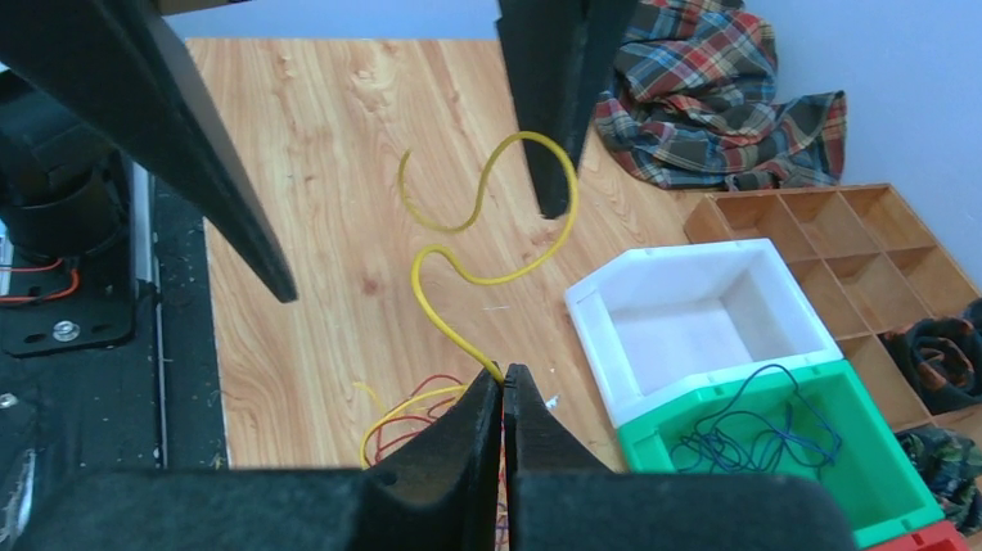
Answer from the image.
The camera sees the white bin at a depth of 51.2 cm.
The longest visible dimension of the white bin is 18.6 cm.
